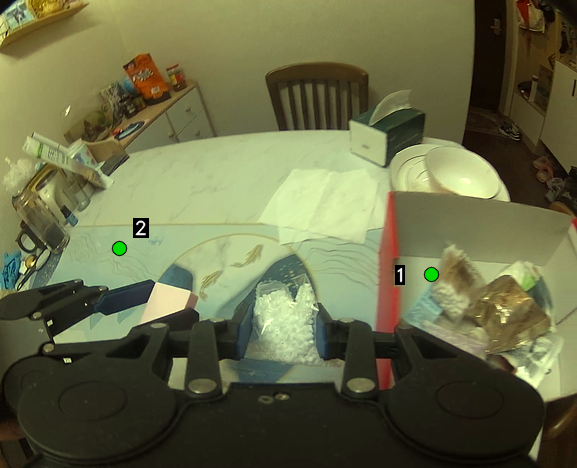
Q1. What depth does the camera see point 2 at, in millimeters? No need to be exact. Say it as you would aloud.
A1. four hundred forty-eight millimetres

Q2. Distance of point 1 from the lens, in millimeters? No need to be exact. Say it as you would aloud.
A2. three hundred two millimetres

